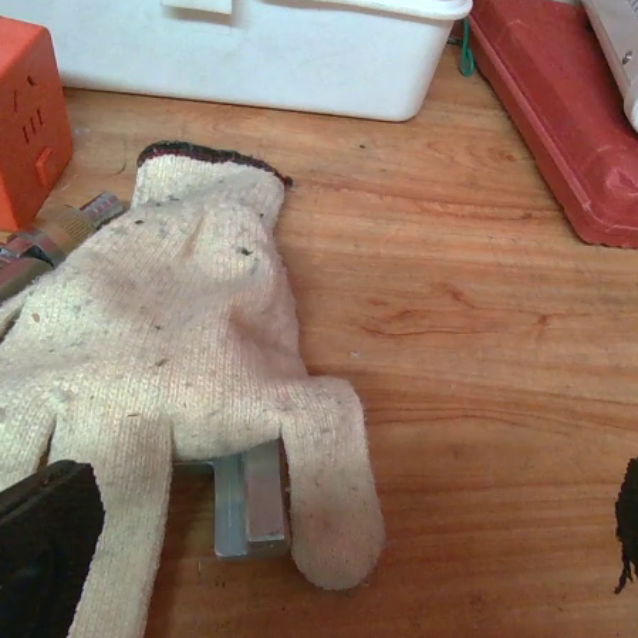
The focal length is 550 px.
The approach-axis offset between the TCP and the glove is 5.3 cm.
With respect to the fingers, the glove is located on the left.
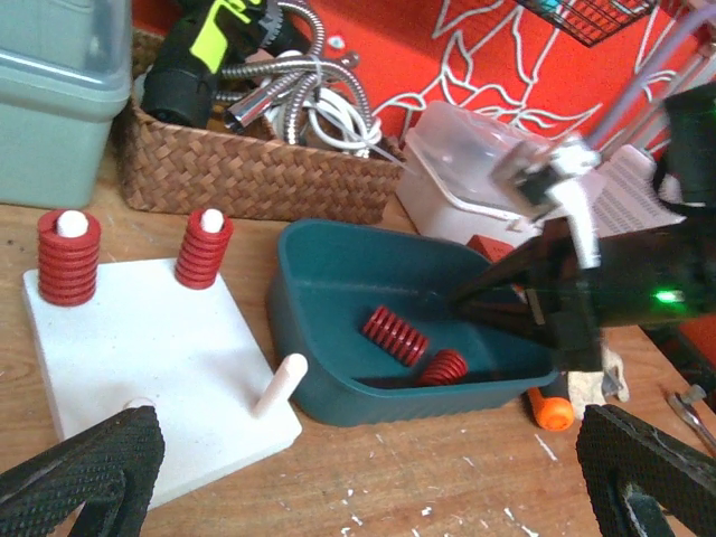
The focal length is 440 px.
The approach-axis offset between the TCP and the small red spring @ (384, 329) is 24.1 cm.
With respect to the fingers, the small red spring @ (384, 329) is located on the right.
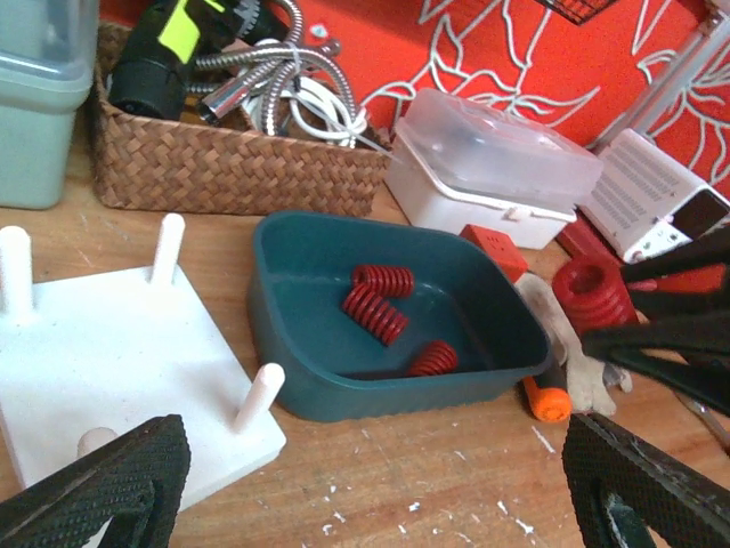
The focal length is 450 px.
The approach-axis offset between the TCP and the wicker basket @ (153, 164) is 27.1 cm.
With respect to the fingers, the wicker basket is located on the left.
